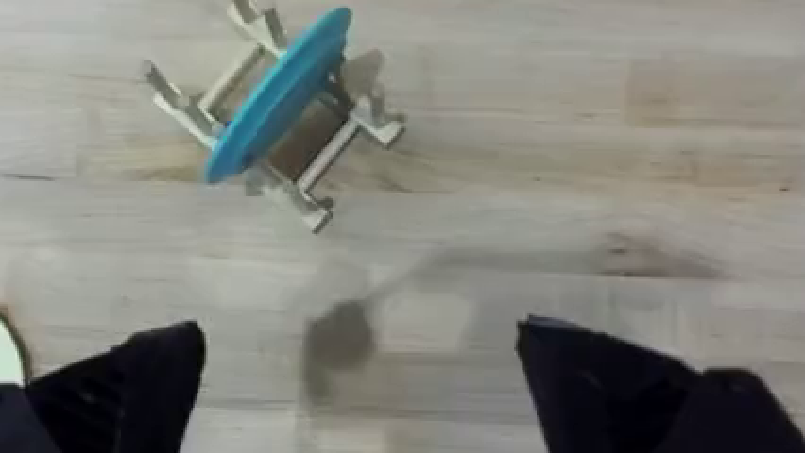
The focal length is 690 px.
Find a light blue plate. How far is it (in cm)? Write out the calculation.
Pixel: (291, 85)
Edge pixels: (212, 182), (350, 12)
Size in the image = sqrt((350 - 212)**2 + (182 - 12)**2) = 219 px
Actual size ~ 10.5 cm
Distance = focal length * actual size / size in the image = 690 * 10.5 / 219 = 33.1 cm
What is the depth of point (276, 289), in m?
0.418
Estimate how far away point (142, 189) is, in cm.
42.5
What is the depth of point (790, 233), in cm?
40.6
